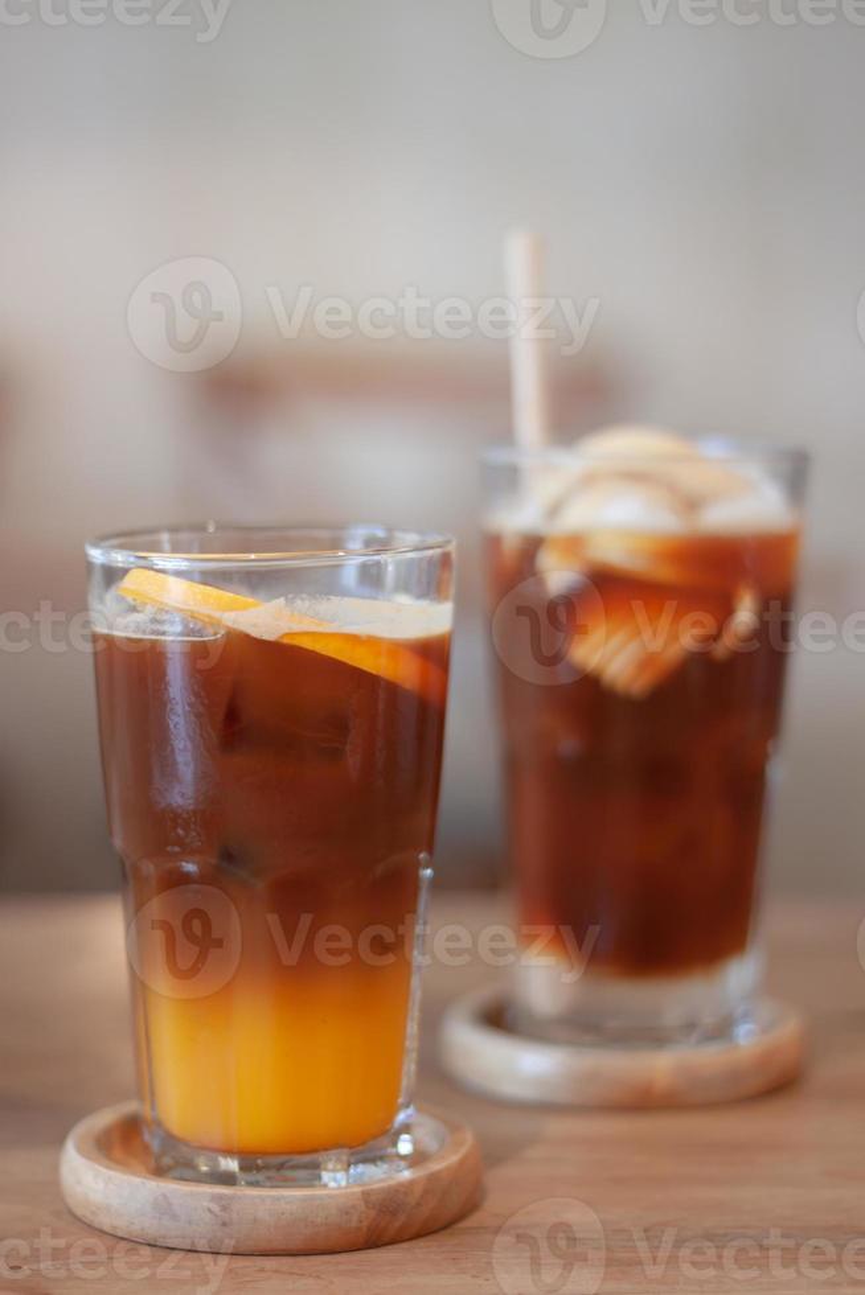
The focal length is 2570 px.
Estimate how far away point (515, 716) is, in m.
0.713
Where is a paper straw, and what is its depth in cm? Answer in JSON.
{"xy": [527, 338], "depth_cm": 71.6}
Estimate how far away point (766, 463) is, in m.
0.686
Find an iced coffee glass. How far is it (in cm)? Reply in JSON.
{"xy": [273, 833], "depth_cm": 55.9}
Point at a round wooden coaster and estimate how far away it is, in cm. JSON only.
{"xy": [262, 1209], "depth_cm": 54.6}
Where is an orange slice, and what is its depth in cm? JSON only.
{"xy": [300, 636], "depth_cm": 55.2}
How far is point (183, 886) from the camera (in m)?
0.570
